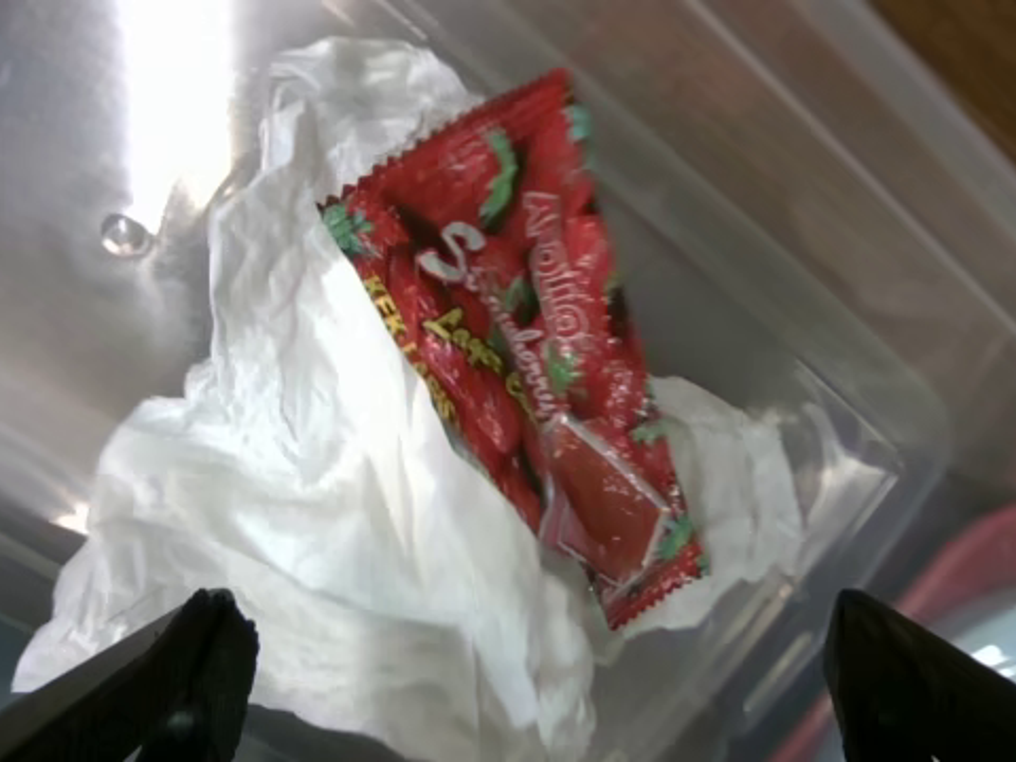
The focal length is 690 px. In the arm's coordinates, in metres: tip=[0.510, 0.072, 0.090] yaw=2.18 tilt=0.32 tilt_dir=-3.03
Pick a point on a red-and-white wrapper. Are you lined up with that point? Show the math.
Red-and-white wrapper: at (540, 382)
Going straight down, the gripper lands at: (500, 504)
Offset right in the image: about 0.009 m
Offset up in the image: about 0.025 m
Image right, in the arm's axes = (cos(yaw), sin(yaw)) = (cos(2.18), sin(2.18)) = (-0.572, 0.820)
Image up, in the arm's axes = (-sin(yaw), cos(yaw)) = (-0.820, -0.572)
Move = offset right * image right + offset up * image up = 0.009 * (-0.572, 0.820) + 0.025 * (-0.820, -0.572) = (-0.026, -0.007) m
Goal = tip + move = (0.510, 0.072) + (-0.026, -0.007) = (0.484, 0.065) m
Length of the move = sqrt((-0.026)^2 + (-0.007)^2) = 0.027 m
Lined up (within 0.02 m)? 0.027 >= 0.02, so no
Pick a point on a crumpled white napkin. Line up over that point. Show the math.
Crumpled white napkin: at (331, 553)
Going straight down, the gripper lands at: (500, 504)
Offset right in the image: about -0.036 m
Offset up in the image: about -0.013 m
Image right, in the arm's axes = (cos(yaw), sin(yaw)) = (cos(2.18), sin(2.18)) = (-0.572, 0.820)
Image up, in the arm's axes = (-sin(yaw), cos(yaw)) = (-0.820, -0.572)
Move = offset right * image right + offset up * image up = -0.036 * (-0.572, 0.820) + (-0.013) * (-0.820, -0.572) = (0.031, -0.022) m
Goal = tip + move = (0.510, 0.072) + (0.031, -0.022) = (0.541, 0.050) m
Length of the move = sqrt(0.031^2 + (-0.022)^2) = 0.038 m
Lined up to begin with (within 0.02 m)? 0.038 >= 0.02, so no
